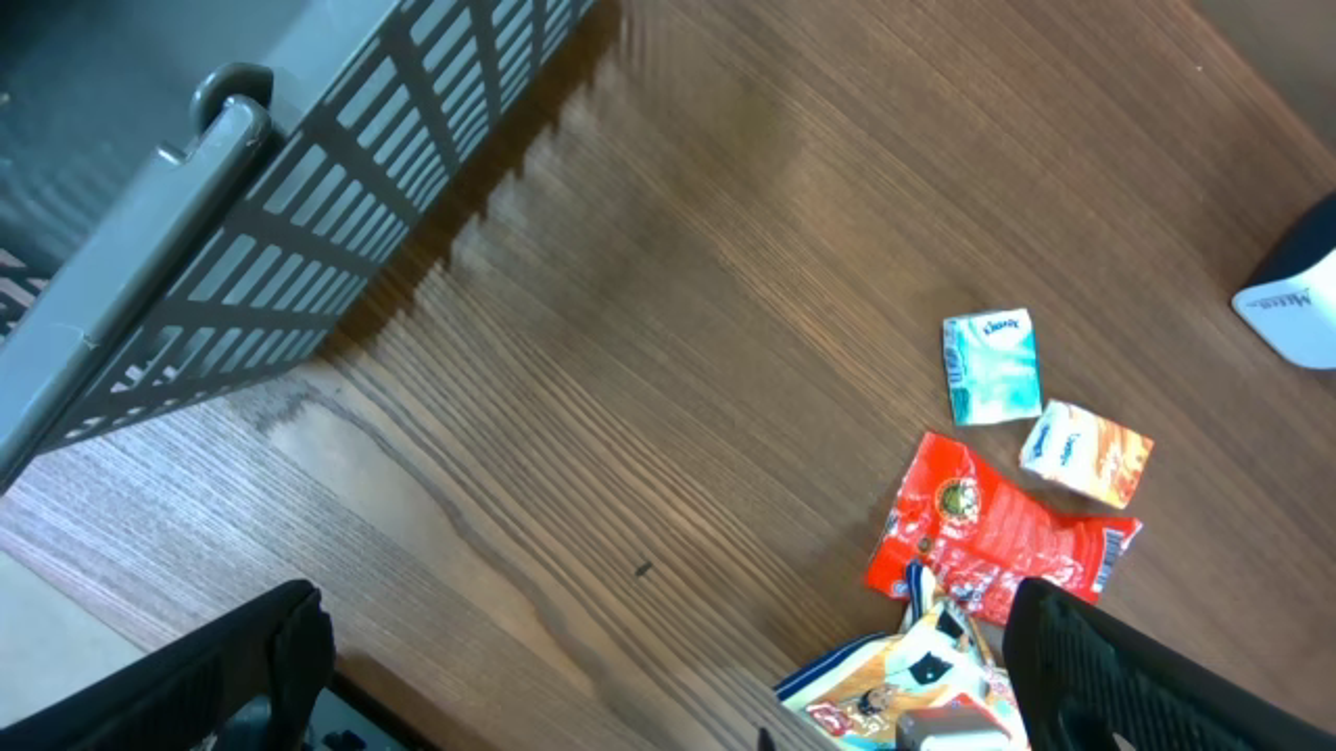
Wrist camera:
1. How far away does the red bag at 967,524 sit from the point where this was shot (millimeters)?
450 millimeters
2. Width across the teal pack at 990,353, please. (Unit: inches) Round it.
2 inches
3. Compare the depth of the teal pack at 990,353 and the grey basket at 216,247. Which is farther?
the teal pack
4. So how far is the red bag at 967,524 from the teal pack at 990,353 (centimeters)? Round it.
11 centimeters
